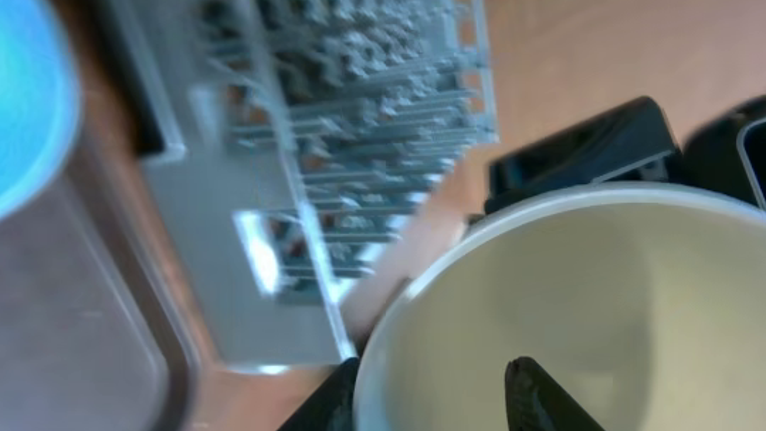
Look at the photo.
Q1. Looking at this frame, should the TCP go left to align with the light blue bowl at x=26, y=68?
1) No
2) Yes
A1. 2

Q2. If the end effector travels 5 cm straight along where it's pointed, does it stop short of the light blue bowl?
1) Yes
2) No
A2. 1

